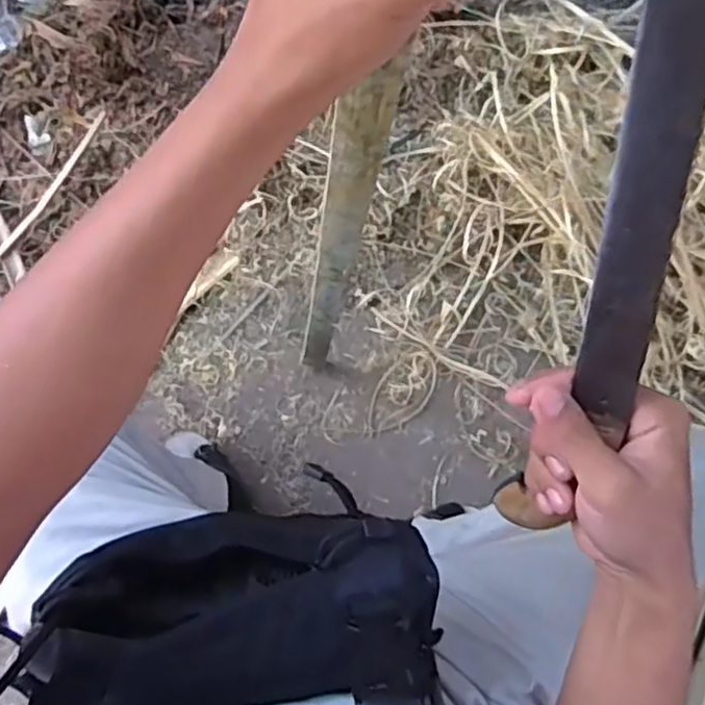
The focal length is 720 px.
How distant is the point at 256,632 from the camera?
1.290 ft

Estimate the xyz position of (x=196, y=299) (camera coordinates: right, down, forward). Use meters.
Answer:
(-0.223, -0.076, 1.017)

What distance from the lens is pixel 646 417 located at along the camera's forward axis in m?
0.36

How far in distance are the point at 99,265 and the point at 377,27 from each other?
5.57 inches

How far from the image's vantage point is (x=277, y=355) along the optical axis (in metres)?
1.01

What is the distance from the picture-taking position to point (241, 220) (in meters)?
1.03

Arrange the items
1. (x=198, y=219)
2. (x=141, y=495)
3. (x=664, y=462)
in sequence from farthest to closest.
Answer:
(x=141, y=495) > (x=664, y=462) > (x=198, y=219)

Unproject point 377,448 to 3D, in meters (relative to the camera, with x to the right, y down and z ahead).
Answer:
(0.033, 0.128, 0.975)

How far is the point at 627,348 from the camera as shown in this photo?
0.34 metres

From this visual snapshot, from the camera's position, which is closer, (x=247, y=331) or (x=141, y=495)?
(x=141, y=495)

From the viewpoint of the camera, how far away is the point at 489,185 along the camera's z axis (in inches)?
38.12

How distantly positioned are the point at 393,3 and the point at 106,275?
151 mm

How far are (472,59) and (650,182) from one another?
82.1 cm

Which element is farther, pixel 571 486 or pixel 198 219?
pixel 571 486

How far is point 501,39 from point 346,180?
64.3cm

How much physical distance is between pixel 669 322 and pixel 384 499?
17.93 inches

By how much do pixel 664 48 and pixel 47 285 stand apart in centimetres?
25.8

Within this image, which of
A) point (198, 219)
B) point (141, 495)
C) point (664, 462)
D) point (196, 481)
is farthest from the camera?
point (196, 481)

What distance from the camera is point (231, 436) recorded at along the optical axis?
38.02 inches

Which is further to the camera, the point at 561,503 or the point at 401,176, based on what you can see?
the point at 401,176

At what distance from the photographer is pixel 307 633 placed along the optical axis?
0.41 meters

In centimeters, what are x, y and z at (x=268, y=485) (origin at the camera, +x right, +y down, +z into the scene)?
(-11.2, 17.5, 95.6)

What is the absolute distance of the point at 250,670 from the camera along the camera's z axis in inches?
16.23
